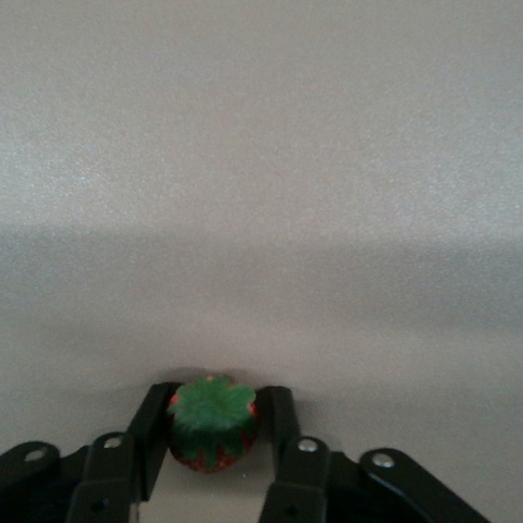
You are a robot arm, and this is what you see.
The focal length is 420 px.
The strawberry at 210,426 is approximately 1 inch in width.
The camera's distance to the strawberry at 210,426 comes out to 5 inches.
